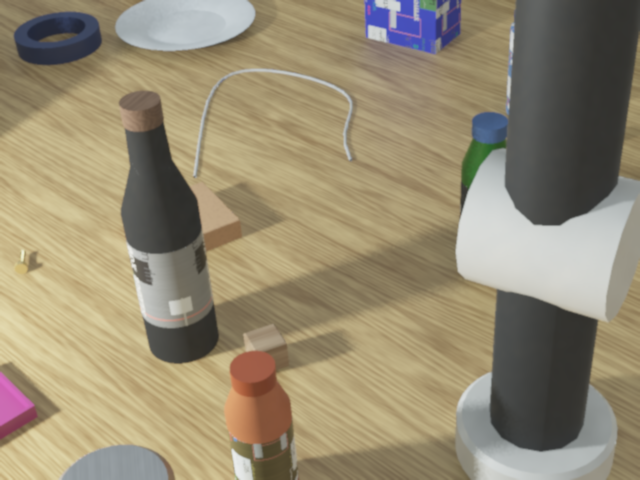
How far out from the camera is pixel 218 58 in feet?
4.234

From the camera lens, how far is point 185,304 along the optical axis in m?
0.808

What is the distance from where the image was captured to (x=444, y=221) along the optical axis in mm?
982

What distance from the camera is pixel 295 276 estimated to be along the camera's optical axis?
92.7 cm

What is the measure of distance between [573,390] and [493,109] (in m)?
0.537

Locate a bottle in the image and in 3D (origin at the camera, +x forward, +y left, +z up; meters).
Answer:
[259,421], at (0.663, 0.039, -0.118)

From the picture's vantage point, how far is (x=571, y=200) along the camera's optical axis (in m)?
0.576

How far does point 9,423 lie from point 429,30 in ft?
2.355

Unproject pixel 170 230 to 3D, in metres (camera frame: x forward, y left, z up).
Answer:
(0.764, 0.112, 0.007)

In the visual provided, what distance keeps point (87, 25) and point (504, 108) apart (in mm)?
563

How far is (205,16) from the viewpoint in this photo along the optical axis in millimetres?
1386

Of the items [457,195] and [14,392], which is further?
[457,195]

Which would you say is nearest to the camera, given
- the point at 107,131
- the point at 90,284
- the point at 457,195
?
the point at 90,284

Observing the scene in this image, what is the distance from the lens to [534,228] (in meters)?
0.593

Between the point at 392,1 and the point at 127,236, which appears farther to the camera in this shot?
the point at 392,1

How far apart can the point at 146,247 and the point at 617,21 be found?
399mm

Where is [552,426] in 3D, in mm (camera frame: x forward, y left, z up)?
(687, -157, -126)

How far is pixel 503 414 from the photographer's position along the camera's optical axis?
27.50 inches
